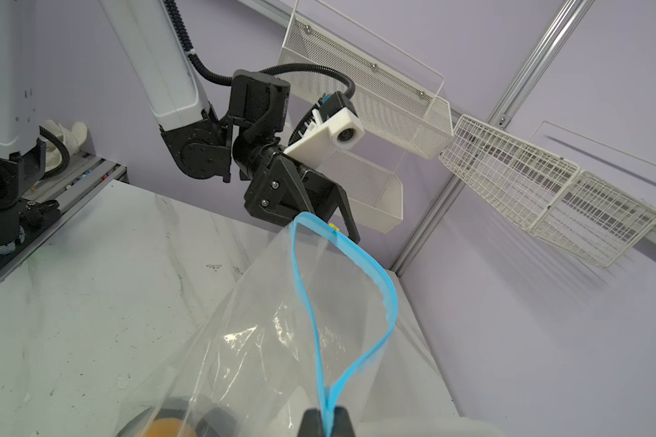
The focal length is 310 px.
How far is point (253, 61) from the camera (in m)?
0.590
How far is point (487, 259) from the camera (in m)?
0.627
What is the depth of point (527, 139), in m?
0.612
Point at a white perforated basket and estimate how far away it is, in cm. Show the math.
Position in the image: (403, 112)
Edge pixels: (287, 30), (453, 132)
Size in pixels = √((453 - 287)² + (132 - 30)²) = 195 px
True size ≈ 34.5 cm
Depth = focal length · true size / size in pixels = 310 · 34.5 / 195 = 54.8 cm
